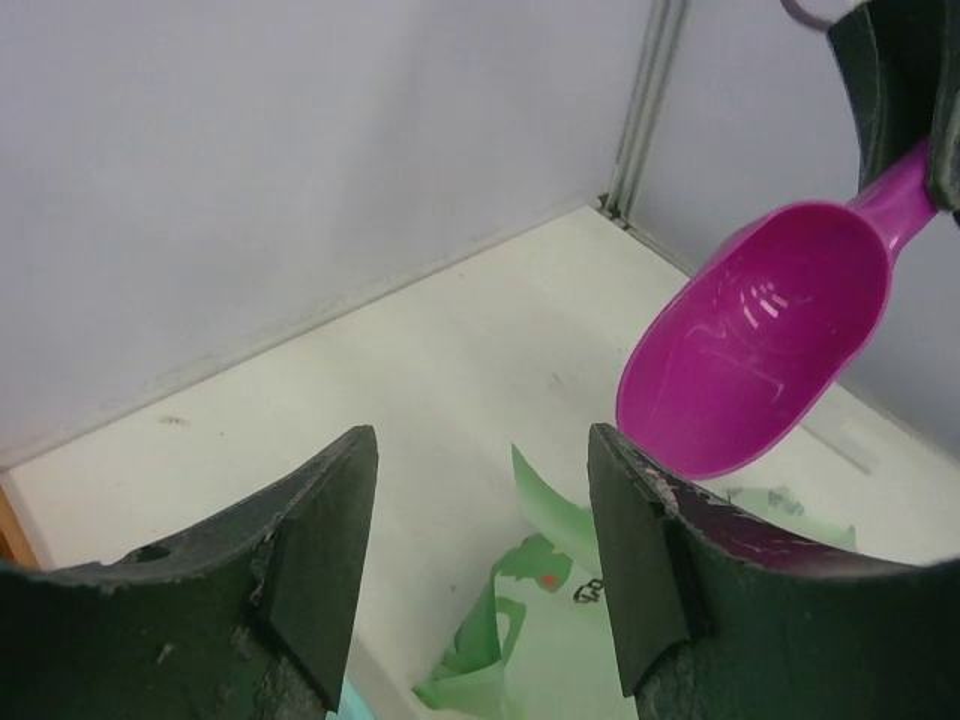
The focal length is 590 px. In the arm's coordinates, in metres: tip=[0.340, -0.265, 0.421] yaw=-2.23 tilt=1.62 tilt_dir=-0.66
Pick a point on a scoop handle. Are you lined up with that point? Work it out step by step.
Scoop handle: at (894, 203)
Going straight down, the gripper lands: below the image
Error right in the image ≈ 0.148 m
Error up in the image ≈ 0.093 m
Image right, in the arm's axes = (cos(yaw), sin(yaw)) = (cos(-2.23), sin(-2.23)) = (-0.612, -0.790)
Image up, in the arm's axes = (-sin(yaw), cos(yaw)) = (0.790, -0.612)
Move = error right · image right + error up · image up = 0.148 · (-0.612, -0.790) + 0.093 · (0.790, -0.612) = (-0.017, -0.174) m
Goal = tip + move = (0.340, -0.265) + (-0.017, -0.174) = (0.323, -0.439) m
Distance to move = √((-0.017)² + (-0.174)²) = 0.175 m
Lined up (within 0.02 m)? 0.175 ≥ 0.02, so no
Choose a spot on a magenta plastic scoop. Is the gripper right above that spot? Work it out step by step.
Magenta plastic scoop: at (735, 360)
Going straight down, the gripper lands: below the image
Error right in the image ≈ 0.084 m
Error up in the image ≈ 0.041 m
Image right, in the arm's axes = (cos(yaw), sin(yaw)) = (cos(-2.23), sin(-2.23)) = (-0.612, -0.790)
Image up, in the arm's axes = (-sin(yaw), cos(yaw)) = (0.790, -0.612)
Move = error right · image right + error up · image up = 0.084 · (-0.612, -0.790) + 0.041 · (0.790, -0.612) = (-0.019, -0.091) m
Goal = tip + move = (0.340, -0.265) + (-0.019, -0.091) = (0.321, -0.356) m
Distance to move = √((-0.019)² + (-0.091)²) = 0.093 m
Lined up (within 0.02 m)? 0.093 ≥ 0.02, so no
